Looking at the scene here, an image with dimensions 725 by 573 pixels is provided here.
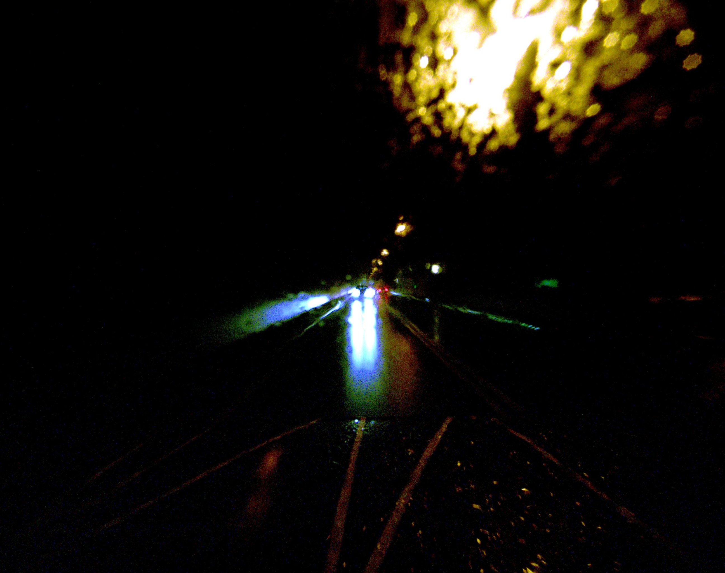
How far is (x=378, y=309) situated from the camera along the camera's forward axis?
16963mm

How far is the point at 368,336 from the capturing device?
27.7ft

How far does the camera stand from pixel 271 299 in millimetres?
9367

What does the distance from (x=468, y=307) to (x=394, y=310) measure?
4.43m

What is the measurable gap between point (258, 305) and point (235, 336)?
5.78 ft

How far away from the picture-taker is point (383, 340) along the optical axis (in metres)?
7.82

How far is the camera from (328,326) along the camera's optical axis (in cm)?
1053

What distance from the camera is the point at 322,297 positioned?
2018cm

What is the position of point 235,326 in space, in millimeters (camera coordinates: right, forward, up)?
(-3336, 6623, -974)

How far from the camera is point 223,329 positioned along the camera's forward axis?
6.10m

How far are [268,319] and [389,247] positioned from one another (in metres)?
16.0

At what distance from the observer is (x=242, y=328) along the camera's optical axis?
694cm

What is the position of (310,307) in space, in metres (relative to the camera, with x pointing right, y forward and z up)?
(-3.22, 15.20, -1.07)

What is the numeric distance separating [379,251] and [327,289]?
6.50m

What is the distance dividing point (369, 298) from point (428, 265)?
24.2 feet

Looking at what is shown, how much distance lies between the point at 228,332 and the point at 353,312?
9.82m

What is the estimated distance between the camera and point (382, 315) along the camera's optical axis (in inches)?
553

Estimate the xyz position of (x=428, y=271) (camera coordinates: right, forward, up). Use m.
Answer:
(7.02, 27.63, 1.92)
